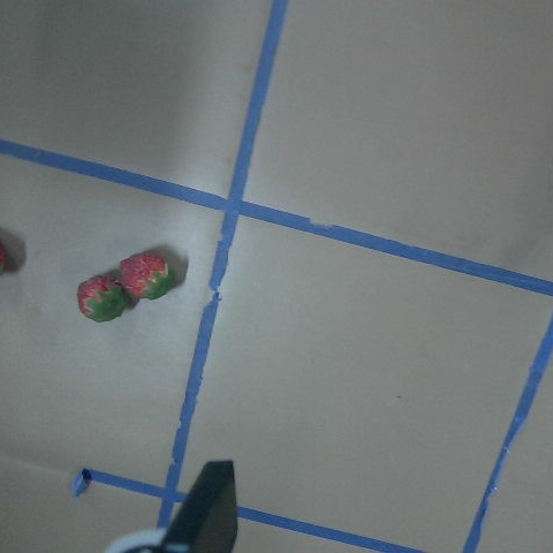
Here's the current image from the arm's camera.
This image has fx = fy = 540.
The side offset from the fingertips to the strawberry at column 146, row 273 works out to 0.152 meters left.
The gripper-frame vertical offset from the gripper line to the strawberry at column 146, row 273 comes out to 0.040 meters up.
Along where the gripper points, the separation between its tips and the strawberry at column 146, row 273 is 0.200 meters.
